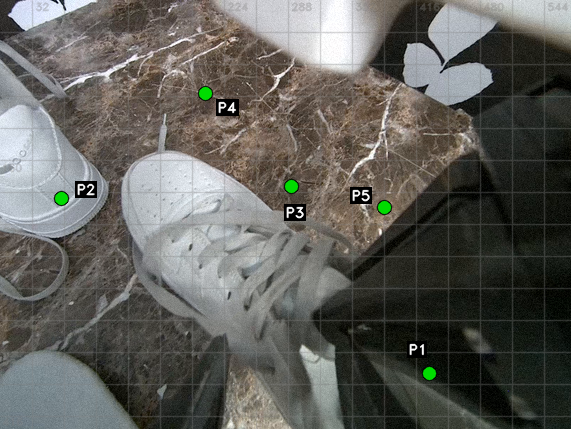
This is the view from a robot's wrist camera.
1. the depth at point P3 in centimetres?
27.3
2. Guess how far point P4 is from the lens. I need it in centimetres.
31.6
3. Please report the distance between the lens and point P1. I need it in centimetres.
7.8
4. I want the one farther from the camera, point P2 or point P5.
point P5
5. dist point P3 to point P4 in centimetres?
17.3
